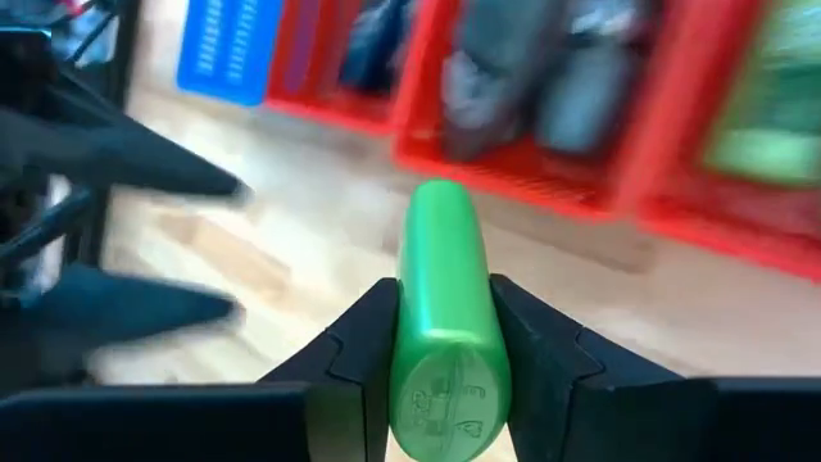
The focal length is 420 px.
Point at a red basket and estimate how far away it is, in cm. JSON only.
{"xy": [588, 194], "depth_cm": 19.2}
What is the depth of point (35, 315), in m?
0.134
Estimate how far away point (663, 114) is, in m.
0.156
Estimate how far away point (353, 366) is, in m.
0.063
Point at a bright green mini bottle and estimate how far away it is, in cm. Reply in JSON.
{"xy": [452, 366], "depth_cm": 7.5}
